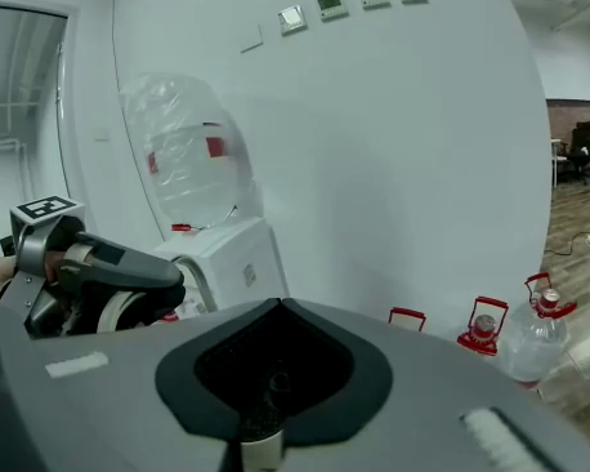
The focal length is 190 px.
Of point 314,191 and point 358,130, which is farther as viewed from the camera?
point 314,191

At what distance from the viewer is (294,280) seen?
741mm

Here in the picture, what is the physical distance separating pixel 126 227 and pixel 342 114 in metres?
1.19

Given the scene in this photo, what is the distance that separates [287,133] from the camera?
0.54 metres

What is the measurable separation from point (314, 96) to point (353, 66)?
0.462ft

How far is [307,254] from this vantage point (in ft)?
2.23

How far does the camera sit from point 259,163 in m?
0.60

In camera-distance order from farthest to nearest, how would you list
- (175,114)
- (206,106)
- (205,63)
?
(205,63)
(206,106)
(175,114)

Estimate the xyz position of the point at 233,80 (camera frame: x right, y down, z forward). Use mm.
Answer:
(-202, -507, 500)

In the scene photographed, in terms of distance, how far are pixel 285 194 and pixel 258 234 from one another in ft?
0.51

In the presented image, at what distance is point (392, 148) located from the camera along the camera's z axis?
47.5 centimetres

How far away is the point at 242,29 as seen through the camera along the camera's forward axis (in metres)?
0.41

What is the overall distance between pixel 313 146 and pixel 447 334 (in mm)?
894

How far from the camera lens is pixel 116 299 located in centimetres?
12.0

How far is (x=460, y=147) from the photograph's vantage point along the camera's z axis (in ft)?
1.36

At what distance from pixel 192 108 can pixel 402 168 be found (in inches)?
23.38

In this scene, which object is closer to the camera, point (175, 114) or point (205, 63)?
point (175, 114)

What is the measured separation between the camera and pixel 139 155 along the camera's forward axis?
28.49 inches

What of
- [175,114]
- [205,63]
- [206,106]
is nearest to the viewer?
[175,114]

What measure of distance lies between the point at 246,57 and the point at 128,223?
1.03m

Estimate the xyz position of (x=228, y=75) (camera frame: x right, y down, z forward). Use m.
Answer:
(-0.221, -0.531, 0.496)

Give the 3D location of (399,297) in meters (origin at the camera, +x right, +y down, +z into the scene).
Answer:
(0.372, 0.225, 0.648)

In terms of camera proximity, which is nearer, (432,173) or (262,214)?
(432,173)
